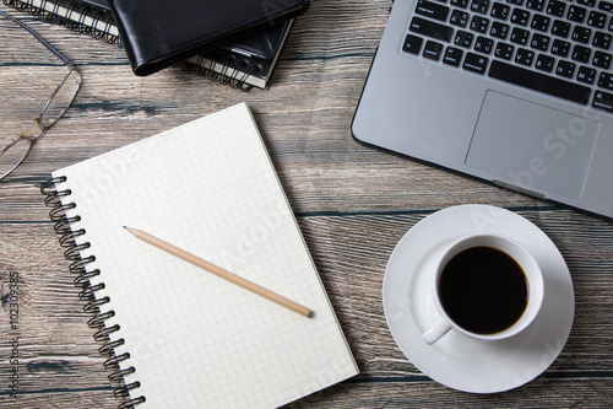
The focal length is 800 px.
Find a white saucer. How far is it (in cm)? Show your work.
Position in the image: (461, 348)
Edges: (397, 245), (549, 362)
Apparent span = sqrt((549 - 397)^2 + (362 - 245)^2) = 192 px
True span ≈ 15.7 cm
Distance = focal length * true span / apparent span = 800 * 15.7 / 192 = 65.4 cm
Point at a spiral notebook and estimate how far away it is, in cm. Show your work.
Position in the image: (185, 300)
Edges: (119, 150), (283, 403)
Apparent span = sqrt((283 - 119)^2 + (403 - 150)^2) = 302 px
True span ≈ 25.7 cm
Distance = focal length * true span / apparent span = 800 * 25.7 / 302 = 68.1 cm
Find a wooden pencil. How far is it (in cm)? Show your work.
Position in the image: (220, 270)
Edges: (124, 226), (310, 315)
Apparent span = sqrt((310 - 124)^2 + (315 - 226)^2) = 206 px
True span ≈ 17.4 cm
Distance = focal length * true span / apparent span = 800 * 17.4 / 206 = 67.6 cm
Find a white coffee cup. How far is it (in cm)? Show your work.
Position in the image: (449, 291)
Edges: (422, 334), (532, 256)
Apparent span = sqrt((532 - 422)^2 + (334 - 256)^2) = 135 px
True span ≈ 10.5 cm
Distance = focal length * true span / apparent span = 800 * 10.5 / 135 = 62.2 cm
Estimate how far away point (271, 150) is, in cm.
70.0
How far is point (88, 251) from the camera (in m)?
0.69
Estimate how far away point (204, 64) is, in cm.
70.0
